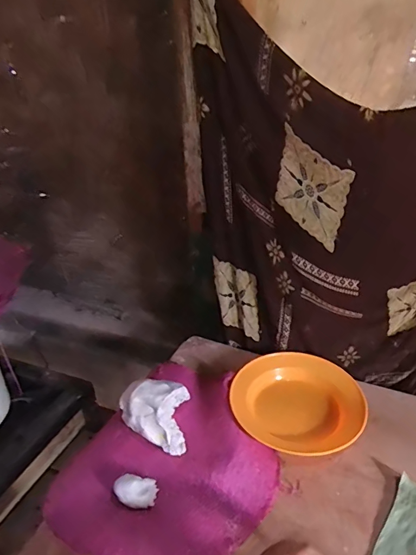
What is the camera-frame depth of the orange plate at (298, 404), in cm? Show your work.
Edge pixels: (230, 404), (367, 404)
Actual span parallel to the image plane ≈ 23.6 cm
Span in pixels = 367 − 230 = 137 px
Focal length ≈ 430 px
Distance from the camera = focal length × actual span / span in pixels = 430 × 23.6 / 137 = 74.1 cm
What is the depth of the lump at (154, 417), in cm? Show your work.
Edge pixels: (170, 381), (170, 455)
Actual span parallel to the image plane ≈ 11.6 cm
Span in pixels = 455 − 381 = 74 px
Distance from the camera = focal length × actual span / span in pixels = 430 × 11.6 / 74 = 67.4 cm
